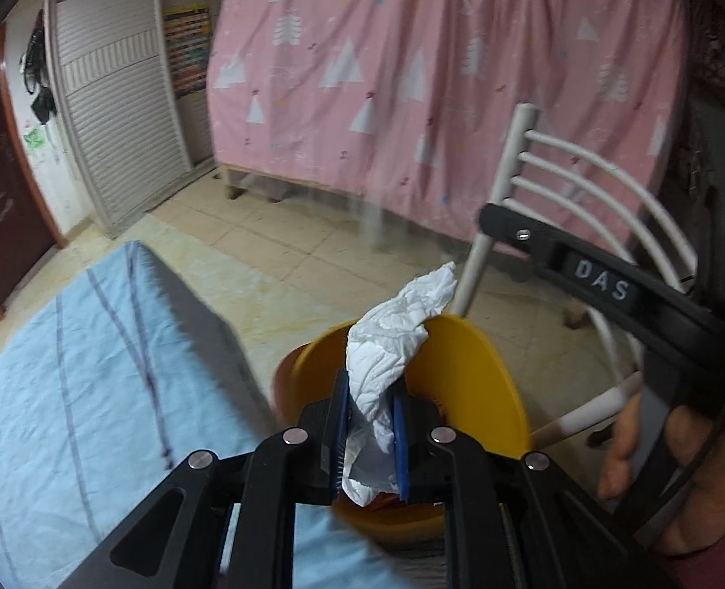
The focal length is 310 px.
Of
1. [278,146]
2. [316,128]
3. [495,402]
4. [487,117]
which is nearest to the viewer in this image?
[495,402]

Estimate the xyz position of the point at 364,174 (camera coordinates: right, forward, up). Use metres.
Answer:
(0.008, 1.145, 0.471)

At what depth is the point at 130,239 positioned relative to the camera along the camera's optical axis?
149.6cm

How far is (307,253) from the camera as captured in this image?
4.474ft

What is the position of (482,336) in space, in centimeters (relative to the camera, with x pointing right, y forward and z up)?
(12.6, 30.5, -4.4)

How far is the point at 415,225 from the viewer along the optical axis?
1.20 m

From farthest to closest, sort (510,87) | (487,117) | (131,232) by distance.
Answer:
(131,232)
(487,117)
(510,87)

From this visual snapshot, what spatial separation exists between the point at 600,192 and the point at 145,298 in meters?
0.45

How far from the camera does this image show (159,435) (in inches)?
5.27

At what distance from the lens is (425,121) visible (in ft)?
3.00

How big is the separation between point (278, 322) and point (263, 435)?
3.278 feet

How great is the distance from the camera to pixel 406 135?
3.248 feet

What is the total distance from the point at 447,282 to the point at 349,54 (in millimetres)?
1223

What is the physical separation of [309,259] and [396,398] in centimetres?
128.4

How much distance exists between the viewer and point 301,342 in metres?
1.06

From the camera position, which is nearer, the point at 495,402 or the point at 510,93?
the point at 495,402

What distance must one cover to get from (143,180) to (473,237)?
199.0 cm

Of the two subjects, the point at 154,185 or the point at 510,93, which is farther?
the point at 154,185

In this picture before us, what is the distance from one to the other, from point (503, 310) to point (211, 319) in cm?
113.0

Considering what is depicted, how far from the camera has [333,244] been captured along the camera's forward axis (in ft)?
4.61

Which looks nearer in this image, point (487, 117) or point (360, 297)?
point (487, 117)

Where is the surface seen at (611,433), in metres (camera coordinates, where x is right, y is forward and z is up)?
(0.778, 0.653, -0.431)

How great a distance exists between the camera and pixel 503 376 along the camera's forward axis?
0.893 feet
